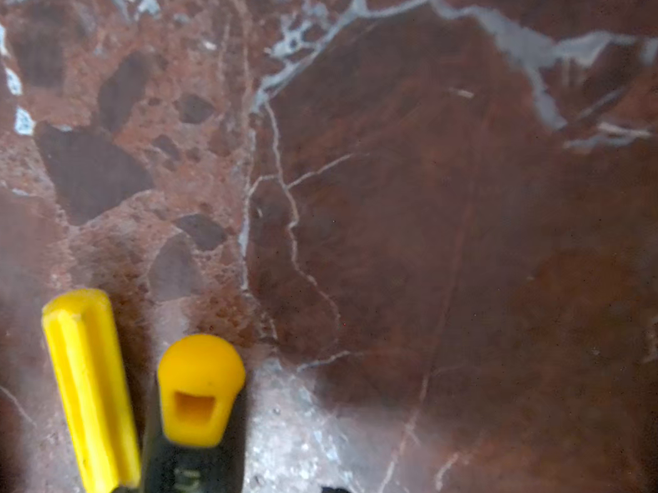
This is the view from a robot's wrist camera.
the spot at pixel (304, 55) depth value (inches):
3.9
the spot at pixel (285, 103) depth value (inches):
3.9
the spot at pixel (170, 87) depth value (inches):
3.8
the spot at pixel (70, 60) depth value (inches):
3.7
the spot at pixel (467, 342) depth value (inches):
4.5
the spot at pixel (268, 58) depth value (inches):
3.9
